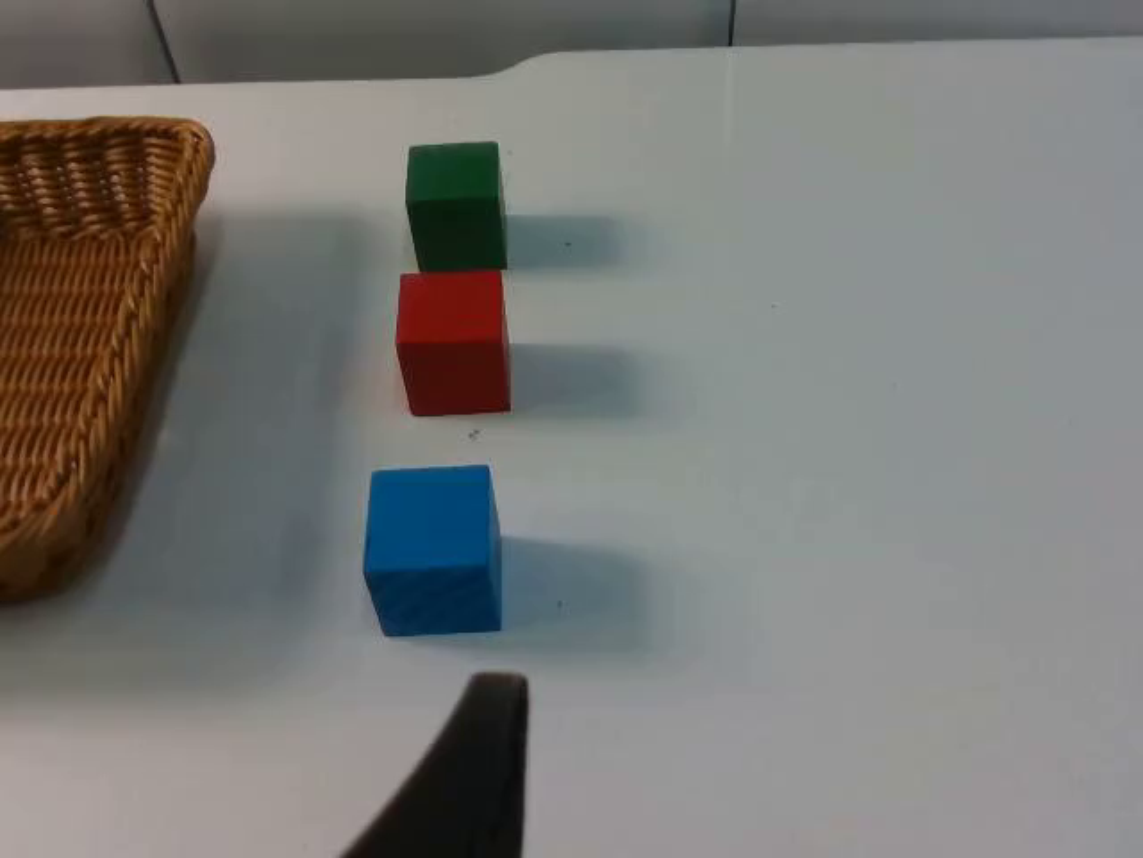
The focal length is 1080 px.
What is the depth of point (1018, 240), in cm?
60.2
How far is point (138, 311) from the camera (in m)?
0.52
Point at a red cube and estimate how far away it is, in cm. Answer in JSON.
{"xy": [454, 342], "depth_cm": 49.3}
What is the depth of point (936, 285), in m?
0.58
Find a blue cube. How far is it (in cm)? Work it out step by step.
Pixel: (433, 547)
Edges: (425, 469), (435, 633)
Size in pixels = √((435 − 425)² + (633 − 469)²) = 164 px
True size ≈ 6.7 cm
Distance from the camera = focal length × true size / size in pixels = 1080 × 6.7 / 164 = 44.1 cm
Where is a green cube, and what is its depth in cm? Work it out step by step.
Pixel: (454, 204)
Edges: (408, 209), (502, 205)
Size in pixels = √((502 − 408)² + (209 − 205)²) = 94 px
True size ≈ 4.9 cm
Distance from the camera = focal length × true size / size in pixels = 1080 × 4.9 / 94 = 56.3 cm
